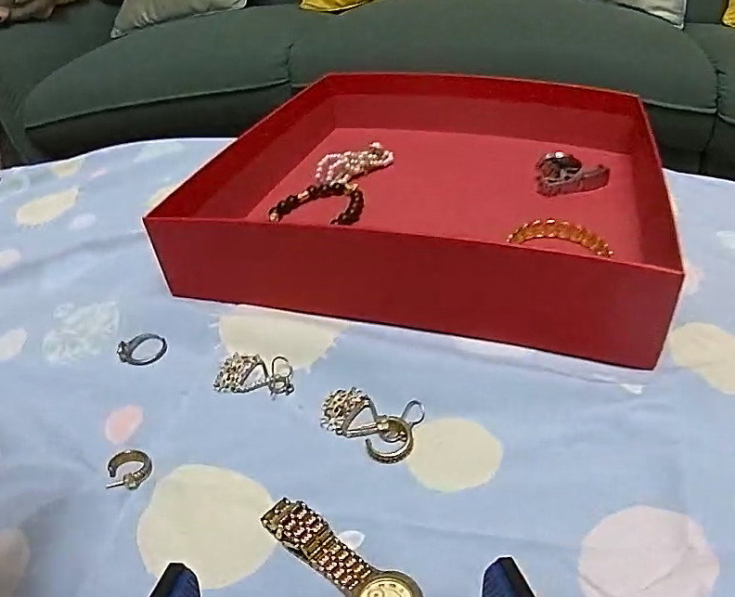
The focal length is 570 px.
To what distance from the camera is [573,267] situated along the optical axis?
0.203 meters

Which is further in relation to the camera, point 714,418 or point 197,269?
point 197,269

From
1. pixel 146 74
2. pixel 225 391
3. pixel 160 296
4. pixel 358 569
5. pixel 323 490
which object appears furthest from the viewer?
pixel 146 74

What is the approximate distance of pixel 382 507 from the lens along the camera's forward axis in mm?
179

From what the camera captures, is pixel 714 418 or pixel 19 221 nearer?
pixel 714 418

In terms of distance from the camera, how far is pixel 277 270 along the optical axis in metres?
0.254

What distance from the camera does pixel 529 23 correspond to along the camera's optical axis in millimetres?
862

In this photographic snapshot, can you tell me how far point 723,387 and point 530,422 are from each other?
0.090m

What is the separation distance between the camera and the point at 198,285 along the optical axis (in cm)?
27.9

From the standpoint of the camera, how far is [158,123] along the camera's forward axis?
1.052 m

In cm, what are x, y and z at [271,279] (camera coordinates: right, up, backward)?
(-4.3, 0.9, -25.9)

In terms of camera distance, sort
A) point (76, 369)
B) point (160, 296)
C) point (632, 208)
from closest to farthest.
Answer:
point (76, 369)
point (160, 296)
point (632, 208)

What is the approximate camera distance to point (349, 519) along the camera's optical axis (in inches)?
6.95

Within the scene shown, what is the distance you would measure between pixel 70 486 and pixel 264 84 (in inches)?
34.93

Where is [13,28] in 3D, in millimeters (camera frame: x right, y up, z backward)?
(-839, 726, -1108)

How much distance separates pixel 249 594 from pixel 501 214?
0.248 m

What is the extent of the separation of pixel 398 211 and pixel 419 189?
0.031 metres

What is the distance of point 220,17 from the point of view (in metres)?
1.157

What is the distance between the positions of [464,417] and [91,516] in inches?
5.77

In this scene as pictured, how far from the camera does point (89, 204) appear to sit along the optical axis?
0.419 meters

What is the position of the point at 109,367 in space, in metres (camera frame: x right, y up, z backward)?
(-0.124, -0.029, -0.255)

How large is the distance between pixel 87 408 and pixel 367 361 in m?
0.128

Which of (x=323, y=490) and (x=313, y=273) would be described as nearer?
(x=323, y=490)
